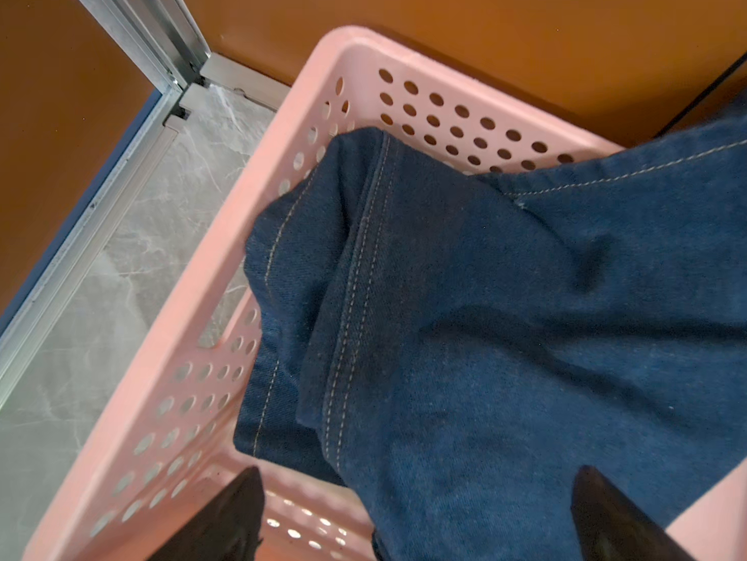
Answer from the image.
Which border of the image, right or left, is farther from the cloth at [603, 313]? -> left
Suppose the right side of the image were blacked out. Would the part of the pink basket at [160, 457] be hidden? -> no
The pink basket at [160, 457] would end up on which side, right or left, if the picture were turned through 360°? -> left
